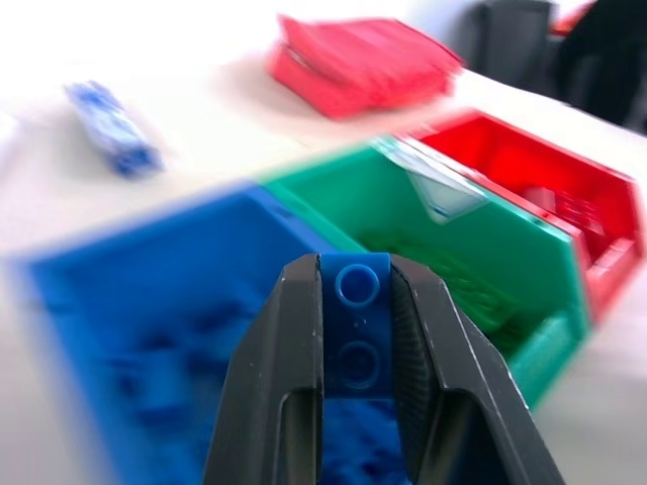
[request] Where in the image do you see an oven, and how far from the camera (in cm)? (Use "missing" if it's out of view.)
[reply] missing
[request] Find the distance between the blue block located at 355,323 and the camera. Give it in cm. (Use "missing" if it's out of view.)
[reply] About 8 cm.
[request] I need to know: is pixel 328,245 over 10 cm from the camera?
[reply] Yes.
